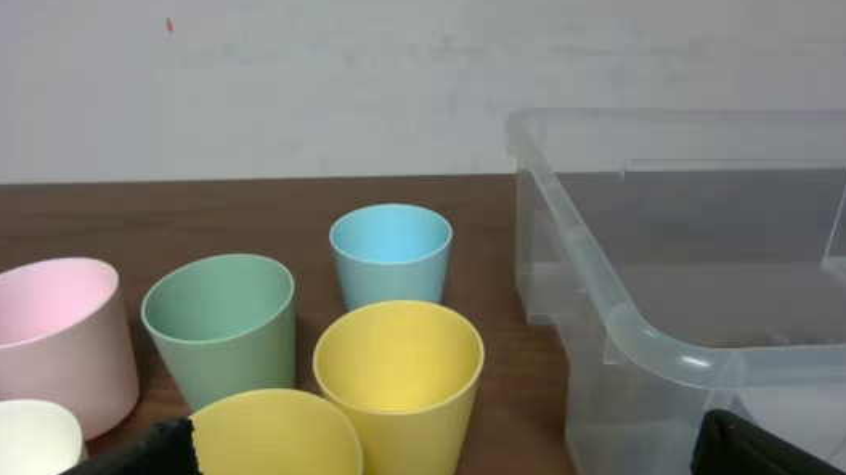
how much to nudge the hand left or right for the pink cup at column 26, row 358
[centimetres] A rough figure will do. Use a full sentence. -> The lateral offset of the pink cup at column 26, row 358 from the gripper fingertips is 20 centimetres to the left.
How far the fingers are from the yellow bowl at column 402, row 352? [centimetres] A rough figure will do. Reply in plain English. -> Straight-line range from the fingertips to the yellow bowl at column 402, row 352: 19 centimetres.
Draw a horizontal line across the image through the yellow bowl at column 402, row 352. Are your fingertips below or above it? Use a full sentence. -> In the image, the fingertips are below the yellow bowl at column 402, row 352.
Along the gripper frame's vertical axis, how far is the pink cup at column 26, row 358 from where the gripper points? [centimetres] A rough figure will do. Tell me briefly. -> The gripper should go 8 centimetres down.
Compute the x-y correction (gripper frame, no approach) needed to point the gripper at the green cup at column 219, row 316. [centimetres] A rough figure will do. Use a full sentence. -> It's 13 centimetres to the left and 10 centimetres down in the gripper's frame.
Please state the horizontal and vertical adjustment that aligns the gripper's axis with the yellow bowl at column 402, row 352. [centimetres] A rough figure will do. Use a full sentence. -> It's 2 centimetres to the left and 10 centimetres down in the gripper's frame.
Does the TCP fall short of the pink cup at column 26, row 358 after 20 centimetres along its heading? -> No
